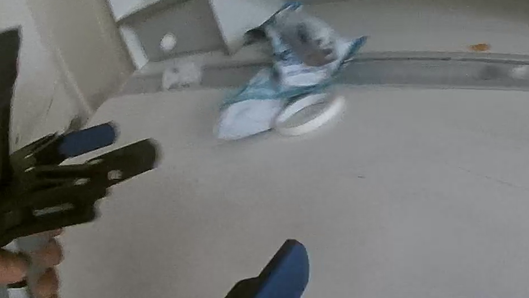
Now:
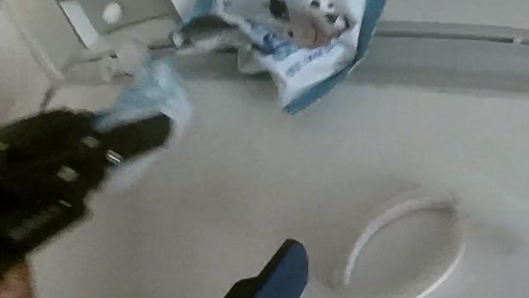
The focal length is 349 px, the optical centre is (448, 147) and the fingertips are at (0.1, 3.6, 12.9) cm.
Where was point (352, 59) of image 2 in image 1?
[333, 73]
